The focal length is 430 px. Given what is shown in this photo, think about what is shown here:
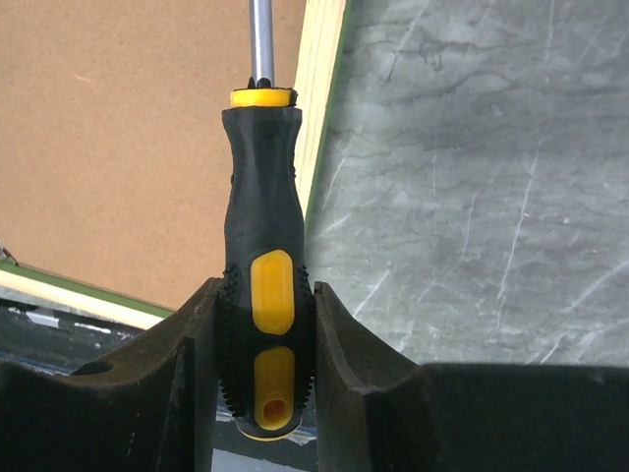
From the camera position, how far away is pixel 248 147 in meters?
0.109

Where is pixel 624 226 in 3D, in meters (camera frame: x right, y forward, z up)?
(0.142, 0.203, 0.004)

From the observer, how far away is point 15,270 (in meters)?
0.275

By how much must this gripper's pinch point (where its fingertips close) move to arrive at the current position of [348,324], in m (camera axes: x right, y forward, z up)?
(0.023, -0.050, -0.002)

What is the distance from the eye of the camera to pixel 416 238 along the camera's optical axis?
0.741ft

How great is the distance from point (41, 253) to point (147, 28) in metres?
0.172

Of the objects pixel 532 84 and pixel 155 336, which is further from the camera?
pixel 532 84

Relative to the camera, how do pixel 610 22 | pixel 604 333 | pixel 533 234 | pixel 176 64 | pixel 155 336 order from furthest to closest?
pixel 604 333 > pixel 533 234 > pixel 176 64 > pixel 610 22 > pixel 155 336

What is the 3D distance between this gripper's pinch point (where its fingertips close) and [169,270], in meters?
0.130

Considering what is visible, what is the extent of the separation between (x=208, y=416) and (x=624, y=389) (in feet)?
0.263

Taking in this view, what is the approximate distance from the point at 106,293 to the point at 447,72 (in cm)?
24.1

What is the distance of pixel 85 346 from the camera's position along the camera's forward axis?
1.081ft

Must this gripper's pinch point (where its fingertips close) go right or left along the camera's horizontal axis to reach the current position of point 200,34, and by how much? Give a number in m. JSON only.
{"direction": "left", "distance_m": 0.034}

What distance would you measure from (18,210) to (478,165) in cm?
26.6

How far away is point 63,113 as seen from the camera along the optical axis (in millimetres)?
212

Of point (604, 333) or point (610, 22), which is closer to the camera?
point (610, 22)

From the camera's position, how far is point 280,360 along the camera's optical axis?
0.116 meters

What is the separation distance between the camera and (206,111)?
19.8 cm

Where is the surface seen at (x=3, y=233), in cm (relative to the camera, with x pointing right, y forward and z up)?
(-20.6, 26.6, 0.2)

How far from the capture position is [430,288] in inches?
9.47

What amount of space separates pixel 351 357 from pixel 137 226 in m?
0.198

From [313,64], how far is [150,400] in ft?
0.500

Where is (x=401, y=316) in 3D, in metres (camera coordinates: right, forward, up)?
(0.051, 0.254, -0.047)

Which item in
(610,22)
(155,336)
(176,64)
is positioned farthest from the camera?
(176,64)

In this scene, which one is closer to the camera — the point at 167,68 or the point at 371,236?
the point at 167,68

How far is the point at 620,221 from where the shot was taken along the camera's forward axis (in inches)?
7.97

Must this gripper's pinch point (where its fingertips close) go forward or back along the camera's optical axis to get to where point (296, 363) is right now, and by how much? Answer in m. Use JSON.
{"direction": "back", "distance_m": 0.030}
